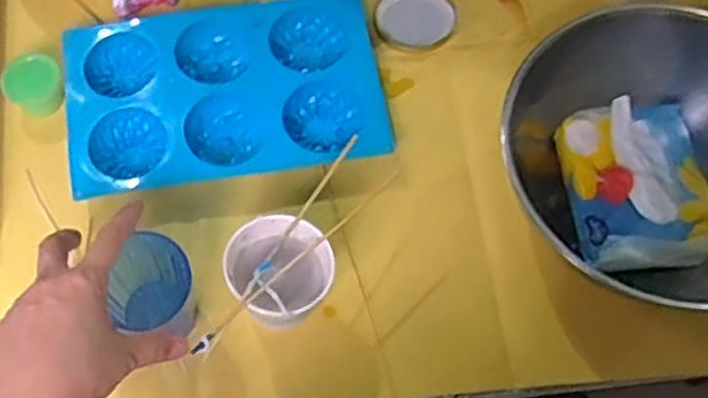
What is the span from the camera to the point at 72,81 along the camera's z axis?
2.060ft

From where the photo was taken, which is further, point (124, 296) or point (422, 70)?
point (422, 70)

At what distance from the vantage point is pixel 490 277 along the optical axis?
63.3cm

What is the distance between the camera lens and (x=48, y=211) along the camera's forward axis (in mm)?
625

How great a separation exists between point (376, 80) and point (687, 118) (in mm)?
250

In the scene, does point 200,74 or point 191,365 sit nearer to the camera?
point 191,365

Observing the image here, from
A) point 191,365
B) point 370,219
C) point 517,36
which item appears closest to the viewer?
point 191,365

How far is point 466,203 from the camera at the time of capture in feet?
2.153

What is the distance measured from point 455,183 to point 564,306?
127 mm

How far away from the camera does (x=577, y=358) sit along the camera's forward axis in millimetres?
613

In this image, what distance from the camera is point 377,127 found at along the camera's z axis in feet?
2.137

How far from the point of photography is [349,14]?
0.685m

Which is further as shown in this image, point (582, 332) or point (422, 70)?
point (422, 70)

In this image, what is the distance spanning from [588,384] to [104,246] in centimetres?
36.9

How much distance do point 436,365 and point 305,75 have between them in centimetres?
25.9

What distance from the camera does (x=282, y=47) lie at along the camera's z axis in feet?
2.276

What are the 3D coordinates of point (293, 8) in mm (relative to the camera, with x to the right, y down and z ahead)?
(-54, -166, 687)

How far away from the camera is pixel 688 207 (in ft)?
1.983

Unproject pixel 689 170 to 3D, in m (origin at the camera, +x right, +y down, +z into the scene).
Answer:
(0.242, -0.020, 0.615)

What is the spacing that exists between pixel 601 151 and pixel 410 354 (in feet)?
0.706

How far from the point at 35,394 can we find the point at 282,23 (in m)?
0.406

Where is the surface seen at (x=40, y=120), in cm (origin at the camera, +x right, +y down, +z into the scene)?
(-26.9, -6.8, 64.8)

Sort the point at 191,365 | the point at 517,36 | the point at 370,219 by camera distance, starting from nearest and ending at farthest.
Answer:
the point at 191,365 → the point at 370,219 → the point at 517,36
